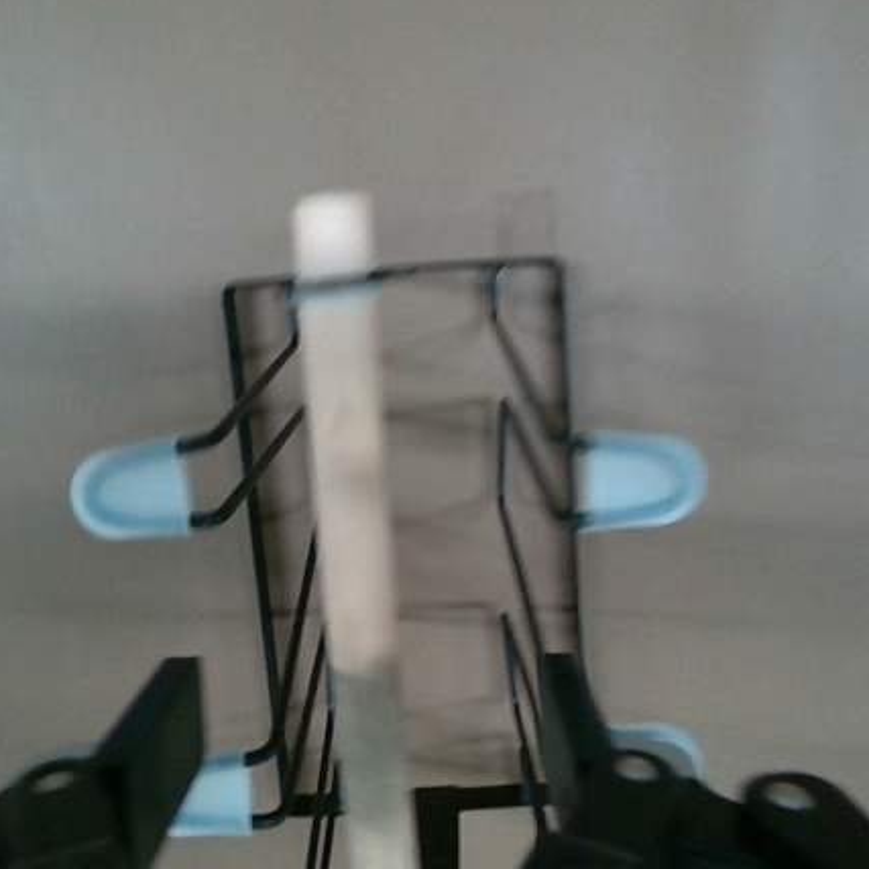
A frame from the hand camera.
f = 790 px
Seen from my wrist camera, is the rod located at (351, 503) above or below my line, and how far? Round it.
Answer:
Up: 4 centimeters
